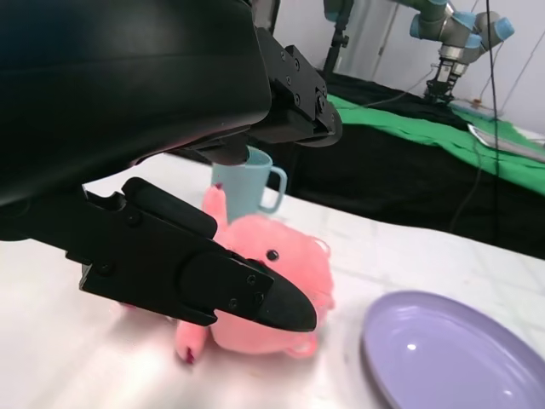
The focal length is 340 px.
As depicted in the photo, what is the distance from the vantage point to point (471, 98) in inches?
69.51

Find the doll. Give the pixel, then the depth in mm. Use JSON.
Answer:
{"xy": [294, 264], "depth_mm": 276}

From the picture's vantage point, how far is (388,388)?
281mm

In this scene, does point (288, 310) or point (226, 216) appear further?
point (226, 216)

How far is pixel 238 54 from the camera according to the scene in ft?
0.253

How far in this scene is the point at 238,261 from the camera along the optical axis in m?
0.105

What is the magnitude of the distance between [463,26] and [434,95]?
0.234 m

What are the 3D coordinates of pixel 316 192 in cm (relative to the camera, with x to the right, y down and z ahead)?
(10.5, -3.1, 90.8)

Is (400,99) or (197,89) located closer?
(197,89)

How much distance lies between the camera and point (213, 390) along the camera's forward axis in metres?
0.252

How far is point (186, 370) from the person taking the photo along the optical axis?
0.260m

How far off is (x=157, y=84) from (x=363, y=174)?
0.846 m

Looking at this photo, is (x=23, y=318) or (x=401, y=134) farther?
(x=401, y=134)

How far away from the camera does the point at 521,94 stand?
181.9cm

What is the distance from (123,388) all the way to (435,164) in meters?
0.819

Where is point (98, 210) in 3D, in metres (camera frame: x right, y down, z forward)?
(-0.042, 0.001, 0.079)

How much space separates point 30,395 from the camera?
0.704 ft

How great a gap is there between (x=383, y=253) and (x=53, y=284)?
16.33 inches
